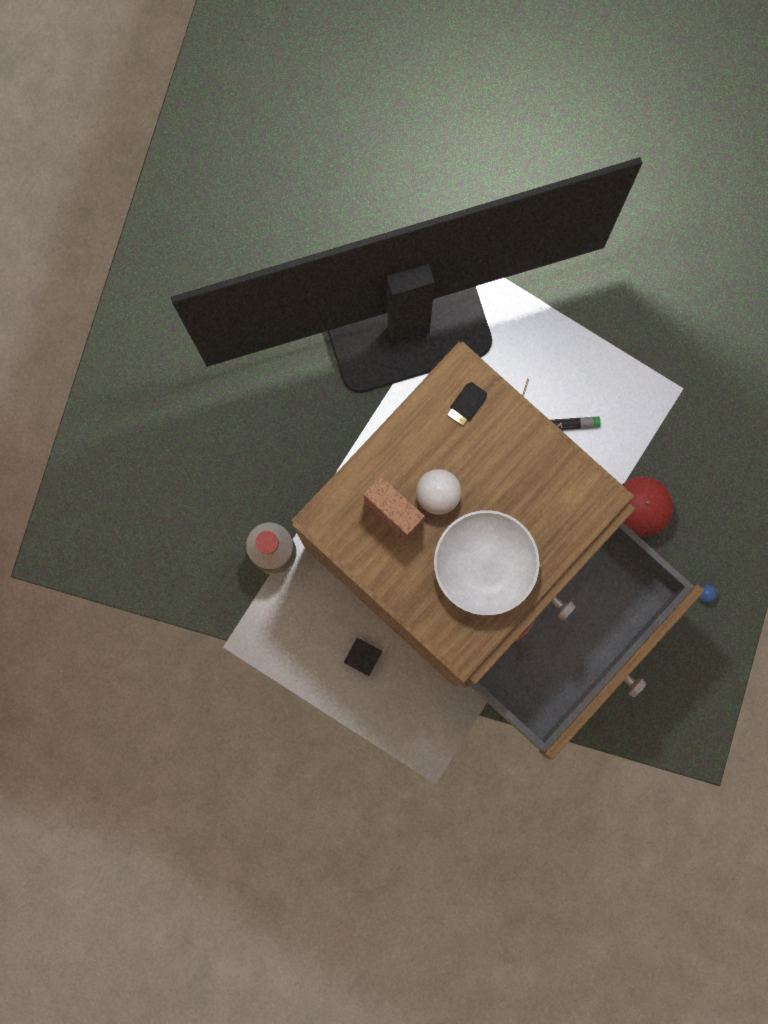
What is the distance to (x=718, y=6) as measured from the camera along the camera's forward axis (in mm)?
2379

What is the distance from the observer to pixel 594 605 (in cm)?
216.5

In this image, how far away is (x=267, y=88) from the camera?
7.770ft

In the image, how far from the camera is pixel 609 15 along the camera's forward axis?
2.379 meters

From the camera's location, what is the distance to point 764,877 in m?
3.109

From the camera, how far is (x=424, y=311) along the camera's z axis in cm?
218.1

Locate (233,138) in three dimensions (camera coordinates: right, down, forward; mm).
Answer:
(-217, -539, 2360)

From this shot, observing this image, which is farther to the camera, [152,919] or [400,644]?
[152,919]

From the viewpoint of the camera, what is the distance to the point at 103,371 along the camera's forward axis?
7.609ft

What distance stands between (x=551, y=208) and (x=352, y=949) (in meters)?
1.661

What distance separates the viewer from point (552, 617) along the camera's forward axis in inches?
85.16

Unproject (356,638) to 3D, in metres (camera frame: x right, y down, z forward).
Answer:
(-0.038, 0.173, 2.233)

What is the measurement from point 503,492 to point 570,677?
0.313 metres

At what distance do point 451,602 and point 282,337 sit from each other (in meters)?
0.468

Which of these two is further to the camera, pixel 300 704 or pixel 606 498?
pixel 300 704

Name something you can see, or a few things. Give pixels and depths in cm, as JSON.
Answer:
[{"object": "monitor", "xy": [404, 282], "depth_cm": 204.5}, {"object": "box", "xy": [393, 508], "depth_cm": 190.9}]

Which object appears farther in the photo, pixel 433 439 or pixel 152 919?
pixel 152 919

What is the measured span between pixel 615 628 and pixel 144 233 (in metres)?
0.872
